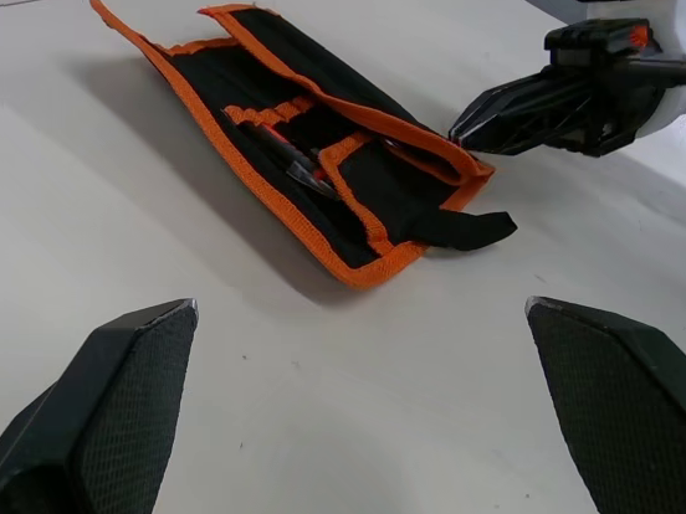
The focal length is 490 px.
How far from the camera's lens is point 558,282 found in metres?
0.228

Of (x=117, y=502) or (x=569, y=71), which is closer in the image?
(x=117, y=502)

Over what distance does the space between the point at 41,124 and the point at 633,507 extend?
208mm

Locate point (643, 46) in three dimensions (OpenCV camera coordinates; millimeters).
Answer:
(144, -101, 239)

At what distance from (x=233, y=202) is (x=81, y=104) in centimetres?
7.5

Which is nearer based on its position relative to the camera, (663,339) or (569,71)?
(663,339)

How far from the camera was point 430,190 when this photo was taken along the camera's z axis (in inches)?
9.25

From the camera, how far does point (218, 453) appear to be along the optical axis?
12.0cm

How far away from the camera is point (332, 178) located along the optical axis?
211 mm

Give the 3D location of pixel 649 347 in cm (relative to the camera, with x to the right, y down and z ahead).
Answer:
(4.5, 1.3, 7.2)

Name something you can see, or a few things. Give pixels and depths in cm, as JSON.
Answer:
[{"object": "slim dark tweezer", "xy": [296, 168], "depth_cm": 20.9}]

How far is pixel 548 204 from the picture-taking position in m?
0.270

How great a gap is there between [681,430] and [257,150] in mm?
174

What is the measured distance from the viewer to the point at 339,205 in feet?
0.678

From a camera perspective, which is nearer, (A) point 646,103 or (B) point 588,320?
(B) point 588,320

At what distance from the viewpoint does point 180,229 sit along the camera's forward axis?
17.2 centimetres

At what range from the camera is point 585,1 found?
0.263 m
